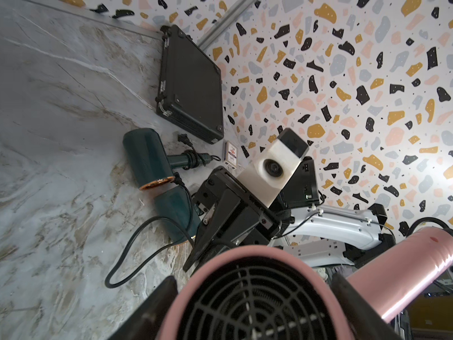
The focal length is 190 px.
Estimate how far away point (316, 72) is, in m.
0.672
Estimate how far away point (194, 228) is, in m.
0.425
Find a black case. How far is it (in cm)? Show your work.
Location: (188, 99)
Opposite edges: (187, 35), (190, 133)
Size in pixels = sqrt((190 - 187)^2 + (133 - 35)^2) = 98 px
Actual size: about 29.2 cm
Depth = focal length * actual size / size in pixels = 190 * 29.2 / 98 = 56.6 cm
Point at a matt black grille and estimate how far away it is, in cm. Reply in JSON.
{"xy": [256, 300], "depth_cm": 7.3}
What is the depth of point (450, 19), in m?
0.519
